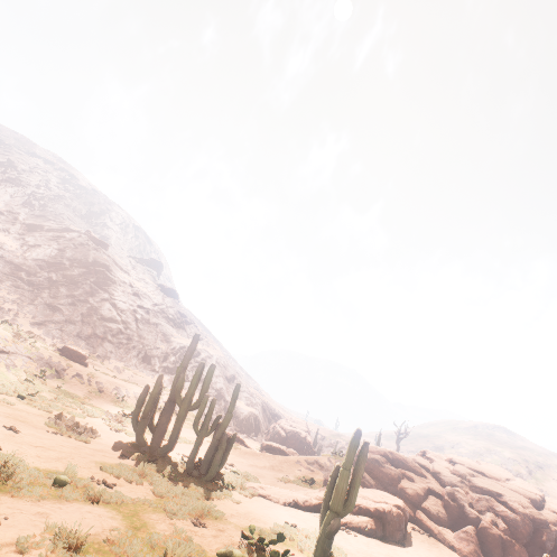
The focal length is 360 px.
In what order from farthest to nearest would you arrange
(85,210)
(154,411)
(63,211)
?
1. (85,210)
2. (63,211)
3. (154,411)

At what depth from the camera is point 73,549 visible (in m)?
5.65

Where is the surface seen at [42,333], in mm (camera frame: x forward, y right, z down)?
(36457, -24213, 5774)

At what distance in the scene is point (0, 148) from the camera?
72573mm

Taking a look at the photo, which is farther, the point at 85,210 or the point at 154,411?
the point at 85,210

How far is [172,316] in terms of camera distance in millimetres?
57545

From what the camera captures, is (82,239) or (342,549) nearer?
(342,549)

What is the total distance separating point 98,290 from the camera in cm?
4886

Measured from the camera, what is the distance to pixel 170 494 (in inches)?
385

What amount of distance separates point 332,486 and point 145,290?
53.3m

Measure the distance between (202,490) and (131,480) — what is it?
248cm

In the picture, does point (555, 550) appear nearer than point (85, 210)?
Yes

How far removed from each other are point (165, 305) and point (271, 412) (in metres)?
24.7

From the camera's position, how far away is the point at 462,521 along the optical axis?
1740cm

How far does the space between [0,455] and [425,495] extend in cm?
1974

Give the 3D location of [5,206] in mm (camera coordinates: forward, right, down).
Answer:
(61217, -45942, -11755)

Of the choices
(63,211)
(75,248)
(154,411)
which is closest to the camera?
(154,411)

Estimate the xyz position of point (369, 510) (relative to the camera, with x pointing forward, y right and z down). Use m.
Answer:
(14.63, 3.86, 9.91)

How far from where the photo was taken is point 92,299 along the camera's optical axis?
1837 inches

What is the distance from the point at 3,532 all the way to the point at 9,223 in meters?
65.0

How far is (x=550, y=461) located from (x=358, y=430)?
3075 inches

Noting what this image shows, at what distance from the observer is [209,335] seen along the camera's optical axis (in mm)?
68988

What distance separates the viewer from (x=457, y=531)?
16698 millimetres
